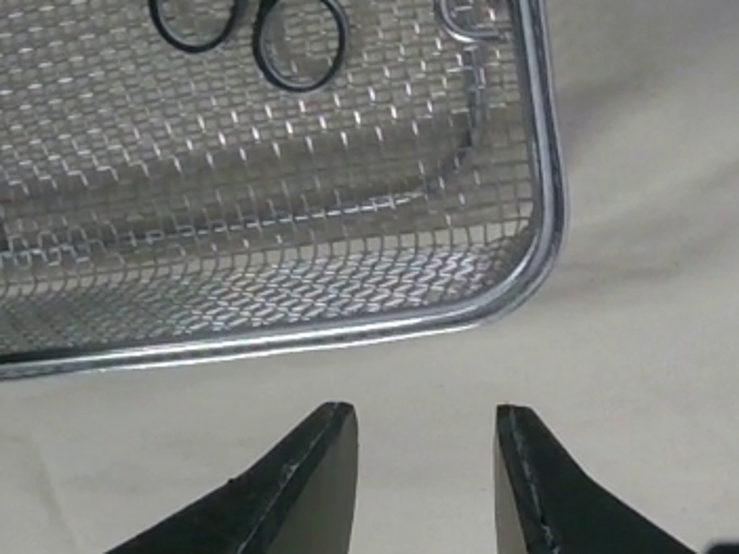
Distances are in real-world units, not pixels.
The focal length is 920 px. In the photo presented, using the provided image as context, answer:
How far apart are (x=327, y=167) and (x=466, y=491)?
106 millimetres

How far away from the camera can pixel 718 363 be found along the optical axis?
9.79 inches

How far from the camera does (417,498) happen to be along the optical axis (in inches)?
11.11

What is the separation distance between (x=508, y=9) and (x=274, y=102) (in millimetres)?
100

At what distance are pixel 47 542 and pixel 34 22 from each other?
0.560 ft

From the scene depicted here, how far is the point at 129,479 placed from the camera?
306mm

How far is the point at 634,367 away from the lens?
0.837ft

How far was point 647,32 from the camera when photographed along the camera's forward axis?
23.3 centimetres

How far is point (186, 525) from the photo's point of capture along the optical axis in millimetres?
94

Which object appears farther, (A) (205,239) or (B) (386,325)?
(A) (205,239)

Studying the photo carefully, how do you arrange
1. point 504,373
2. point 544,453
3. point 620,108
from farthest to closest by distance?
point 504,373 > point 620,108 > point 544,453

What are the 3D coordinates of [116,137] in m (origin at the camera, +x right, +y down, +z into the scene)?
(-0.073, -0.040, 0.276)

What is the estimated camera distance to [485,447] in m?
0.272

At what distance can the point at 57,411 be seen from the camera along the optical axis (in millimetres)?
305

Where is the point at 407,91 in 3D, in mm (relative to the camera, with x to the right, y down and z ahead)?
(11, -50, 252)

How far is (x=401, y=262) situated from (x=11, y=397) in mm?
145

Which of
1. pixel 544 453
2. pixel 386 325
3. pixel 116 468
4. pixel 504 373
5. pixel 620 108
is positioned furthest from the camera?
pixel 116 468

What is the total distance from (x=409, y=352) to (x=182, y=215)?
0.078 metres

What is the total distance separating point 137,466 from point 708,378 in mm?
182

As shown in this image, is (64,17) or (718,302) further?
(64,17)

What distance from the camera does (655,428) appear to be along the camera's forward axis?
0.845ft

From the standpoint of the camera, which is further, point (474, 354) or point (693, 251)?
point (474, 354)

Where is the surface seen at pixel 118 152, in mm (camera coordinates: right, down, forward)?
(-72, -36, 277)
